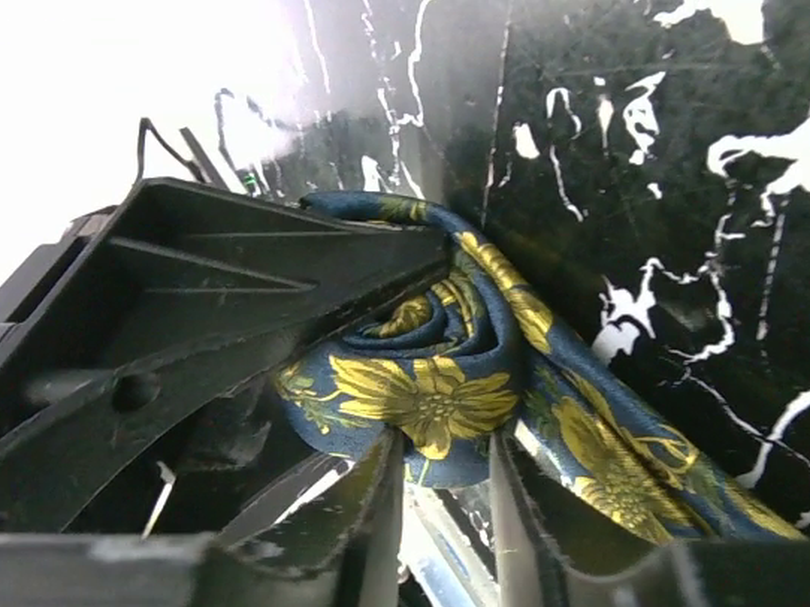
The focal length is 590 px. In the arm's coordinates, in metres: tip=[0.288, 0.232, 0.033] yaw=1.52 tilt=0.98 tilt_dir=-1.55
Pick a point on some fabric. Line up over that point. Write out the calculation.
Fabric: at (471, 356)
Going straight down, the gripper lands at: (448, 438)
Offset right in the image ≈ -0.002 m
Offset up in the image ≈ 0.027 m
Image right, in the arm's axes = (cos(yaw), sin(yaw)) = (cos(1.52), sin(1.52)) = (0.051, 0.999)
Image up, in the arm's axes = (-sin(yaw), cos(yaw)) = (-0.999, 0.051)
Move = offset right · image right + offset up · image up = -0.002 · (0.051, 0.999) + 0.027 · (-0.999, 0.051) = (-0.027, -0.001) m
New position = tip + move = (0.288, 0.232) + (-0.027, -0.001) = (0.261, 0.231) m
Length of the move = √((-0.027)² + (-0.001)²) = 0.027 m
Lined up already (within 0.02 m)? 0.027 ≥ 0.02, so no
